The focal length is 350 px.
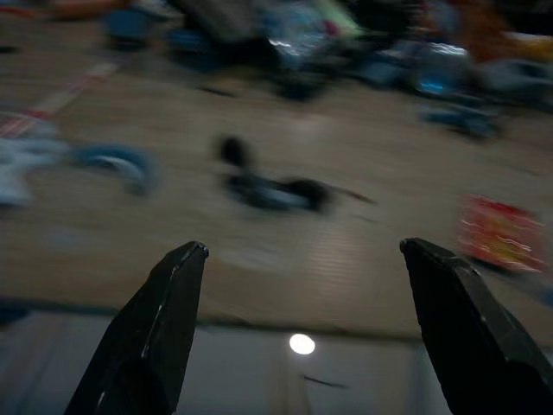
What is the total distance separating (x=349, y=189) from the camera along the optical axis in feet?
0.780

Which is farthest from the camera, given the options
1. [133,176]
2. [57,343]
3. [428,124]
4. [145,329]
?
[57,343]

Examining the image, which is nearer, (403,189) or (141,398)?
(141,398)

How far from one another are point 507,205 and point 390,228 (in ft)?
0.351

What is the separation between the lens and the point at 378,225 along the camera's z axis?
0.704 feet

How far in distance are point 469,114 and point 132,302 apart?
1.255 ft

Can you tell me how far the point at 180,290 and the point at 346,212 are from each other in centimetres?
15.4

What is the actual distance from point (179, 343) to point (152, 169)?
0.170 m

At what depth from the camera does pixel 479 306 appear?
75mm

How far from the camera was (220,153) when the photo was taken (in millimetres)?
250

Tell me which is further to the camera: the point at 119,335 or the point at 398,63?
the point at 398,63

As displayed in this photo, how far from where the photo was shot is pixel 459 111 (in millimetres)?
366

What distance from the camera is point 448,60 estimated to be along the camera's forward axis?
38.2 centimetres

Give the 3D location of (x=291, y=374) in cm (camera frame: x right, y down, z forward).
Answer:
(2.9, 39.0, 81.3)

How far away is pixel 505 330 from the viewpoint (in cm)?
7.6

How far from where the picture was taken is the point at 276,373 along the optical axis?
31.99 inches

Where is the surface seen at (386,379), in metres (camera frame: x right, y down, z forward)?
(0.254, 0.410, 0.828)

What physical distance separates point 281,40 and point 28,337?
879mm

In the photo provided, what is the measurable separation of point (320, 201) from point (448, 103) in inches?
9.74

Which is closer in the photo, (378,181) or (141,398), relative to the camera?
(141,398)

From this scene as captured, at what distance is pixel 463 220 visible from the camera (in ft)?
0.766

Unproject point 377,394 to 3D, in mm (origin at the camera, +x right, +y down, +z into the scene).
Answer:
(225, 432, 804)

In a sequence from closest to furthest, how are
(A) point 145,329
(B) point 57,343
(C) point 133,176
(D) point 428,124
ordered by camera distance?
(A) point 145,329 → (C) point 133,176 → (D) point 428,124 → (B) point 57,343
